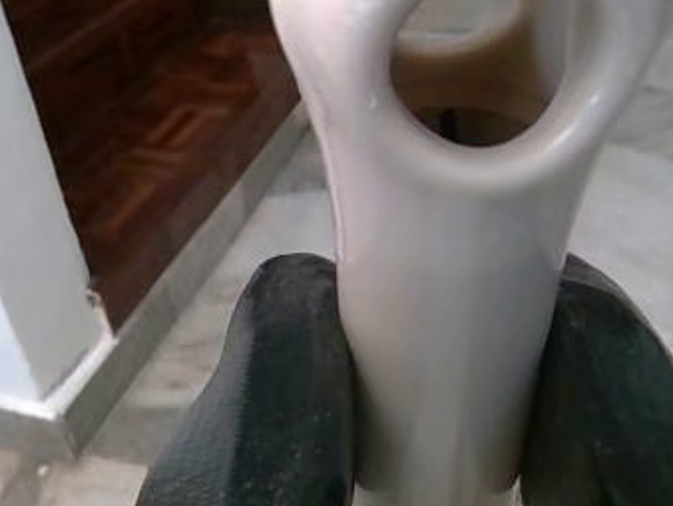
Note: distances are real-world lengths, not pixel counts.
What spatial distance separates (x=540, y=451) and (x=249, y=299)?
0.046 metres

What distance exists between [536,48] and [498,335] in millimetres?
25

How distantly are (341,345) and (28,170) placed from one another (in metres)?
0.934

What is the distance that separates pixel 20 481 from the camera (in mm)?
1067

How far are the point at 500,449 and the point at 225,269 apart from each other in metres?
1.315

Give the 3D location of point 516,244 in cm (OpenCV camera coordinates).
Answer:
(1.5, -0.1, 6.6)

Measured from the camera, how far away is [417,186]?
6.2cm

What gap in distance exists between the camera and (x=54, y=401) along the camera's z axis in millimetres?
1046

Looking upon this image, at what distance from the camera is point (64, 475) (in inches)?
42.09

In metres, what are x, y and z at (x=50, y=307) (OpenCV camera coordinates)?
(-0.350, 0.067, 1.011)

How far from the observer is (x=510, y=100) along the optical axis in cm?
7.1

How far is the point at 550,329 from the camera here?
3.06 inches

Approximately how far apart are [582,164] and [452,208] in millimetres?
19

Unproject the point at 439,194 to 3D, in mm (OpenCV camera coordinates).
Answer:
(8, -5, 62)

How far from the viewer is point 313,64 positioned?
6.2cm

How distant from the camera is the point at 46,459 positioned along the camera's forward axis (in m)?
1.091

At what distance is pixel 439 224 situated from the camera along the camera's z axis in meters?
0.064
